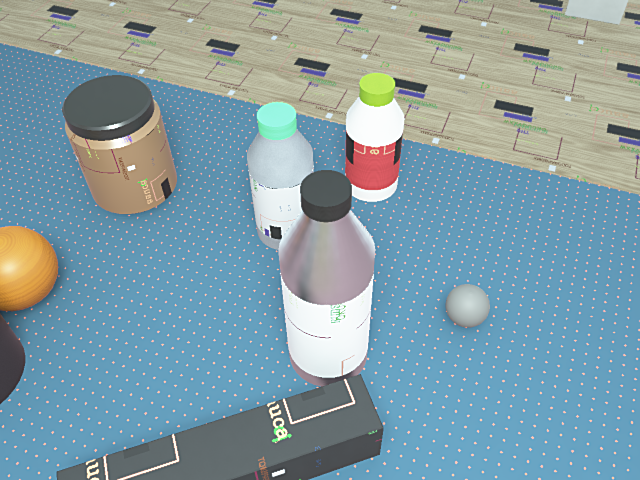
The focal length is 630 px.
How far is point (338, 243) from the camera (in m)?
0.376
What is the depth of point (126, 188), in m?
0.571
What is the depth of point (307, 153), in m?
0.510
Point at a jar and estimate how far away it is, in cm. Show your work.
Pixel: (120, 143)
Endpoints: (95, 78), (149, 208)
Span in the image = √((149 − 95)² + (208 − 78)²) = 141 px
Real span ≈ 12.5 cm
Depth = focal length × real span ÷ span in the image = 630 × 12.5 ÷ 141 = 55.9 cm
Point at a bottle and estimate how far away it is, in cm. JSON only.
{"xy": [277, 171], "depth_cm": 50.0}
